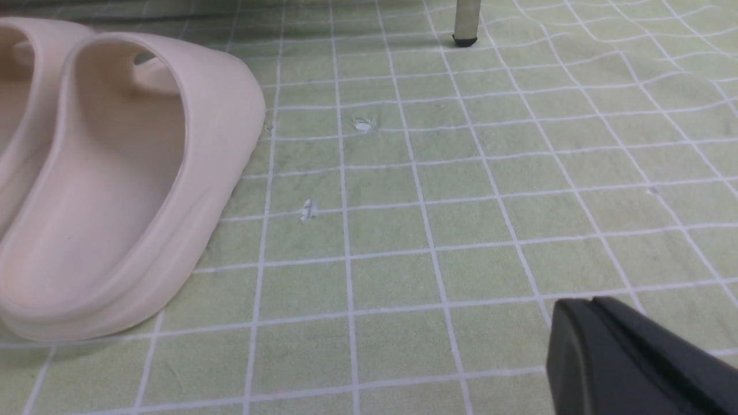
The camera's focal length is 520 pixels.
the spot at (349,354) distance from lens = 25.1 cm
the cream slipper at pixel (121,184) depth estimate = 32.4 cm
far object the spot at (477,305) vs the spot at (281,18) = the spot at (281,18)
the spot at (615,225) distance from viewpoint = 30.7 cm
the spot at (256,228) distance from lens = 31.7 cm
